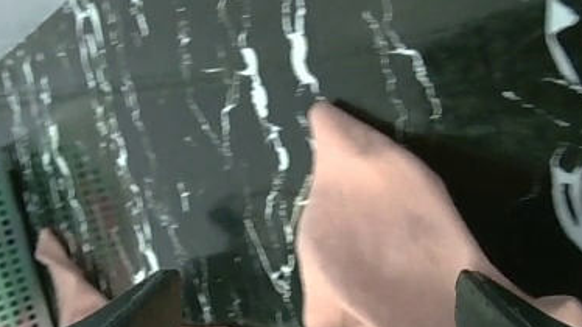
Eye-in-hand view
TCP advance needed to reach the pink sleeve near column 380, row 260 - 0.03 m
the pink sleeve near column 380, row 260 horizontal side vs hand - Right
